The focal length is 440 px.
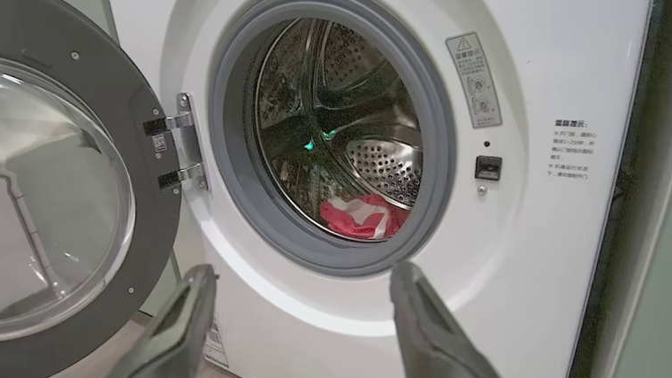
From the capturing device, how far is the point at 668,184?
0.341 meters

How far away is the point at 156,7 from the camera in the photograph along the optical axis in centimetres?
52.3

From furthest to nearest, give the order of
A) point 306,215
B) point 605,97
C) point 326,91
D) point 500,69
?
point 326,91
point 306,215
point 500,69
point 605,97

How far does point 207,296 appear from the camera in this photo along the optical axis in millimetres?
94

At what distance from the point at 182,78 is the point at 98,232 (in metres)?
0.228

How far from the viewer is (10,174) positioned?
434 mm

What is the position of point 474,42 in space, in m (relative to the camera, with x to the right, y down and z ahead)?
(0.114, -0.121, 0.375)

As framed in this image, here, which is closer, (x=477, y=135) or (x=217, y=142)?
(x=477, y=135)

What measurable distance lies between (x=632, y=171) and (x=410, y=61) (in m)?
0.205

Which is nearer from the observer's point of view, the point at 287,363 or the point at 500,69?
the point at 500,69

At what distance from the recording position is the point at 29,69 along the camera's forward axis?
0.422 metres

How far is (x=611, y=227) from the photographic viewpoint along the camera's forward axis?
1.272 ft

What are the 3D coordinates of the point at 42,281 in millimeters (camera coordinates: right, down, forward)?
(-342, 109, 471)

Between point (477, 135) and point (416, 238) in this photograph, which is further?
point (416, 238)

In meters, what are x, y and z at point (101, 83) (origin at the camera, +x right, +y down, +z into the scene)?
(-0.271, -0.121, 0.480)

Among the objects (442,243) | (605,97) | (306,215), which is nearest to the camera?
(605,97)

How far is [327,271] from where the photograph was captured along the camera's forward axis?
0.575 metres

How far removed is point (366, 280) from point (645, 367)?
0.286 meters

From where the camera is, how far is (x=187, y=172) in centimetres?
59.8

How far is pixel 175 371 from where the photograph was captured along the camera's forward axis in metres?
0.074

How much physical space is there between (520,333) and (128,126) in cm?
49.7

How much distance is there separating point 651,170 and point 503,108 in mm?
119

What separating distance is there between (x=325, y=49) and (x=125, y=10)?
0.340 metres
